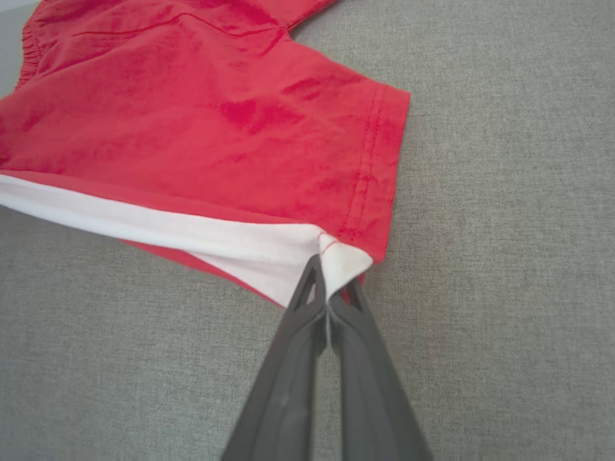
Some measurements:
Question: Which sits further from the lens, the leg hem seen at (375, 157) or the surface at (27, 189)?
Answer: surface at (27, 189)

Question: depth check: the surface at (271, 124) vs the surface at (300, 43), which is farther
Answer: surface at (300, 43)

Question: what is distance of the surface at (88, 163) to the camera
[m] Digits only.
Answer: 0.195

Question: How far back from the lens is the surface at (257, 293) in m? Digits only.
Answer: 0.152

Question: Find the distance between the surface at (402, 200) and the camera. [m] Digits only.
Answer: 0.150

